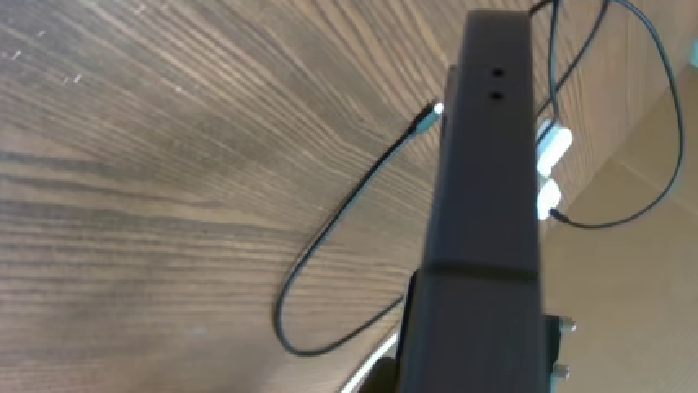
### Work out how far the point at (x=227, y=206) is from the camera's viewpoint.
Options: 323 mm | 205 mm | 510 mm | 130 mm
323 mm

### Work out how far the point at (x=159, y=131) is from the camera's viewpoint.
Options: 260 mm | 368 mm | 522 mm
260 mm

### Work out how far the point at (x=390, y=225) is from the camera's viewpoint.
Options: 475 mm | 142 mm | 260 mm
475 mm

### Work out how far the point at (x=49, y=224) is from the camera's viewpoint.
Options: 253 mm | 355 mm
253 mm

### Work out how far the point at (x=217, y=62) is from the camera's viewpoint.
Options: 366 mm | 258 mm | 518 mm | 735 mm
258 mm

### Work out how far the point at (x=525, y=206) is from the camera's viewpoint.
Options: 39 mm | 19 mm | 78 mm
78 mm

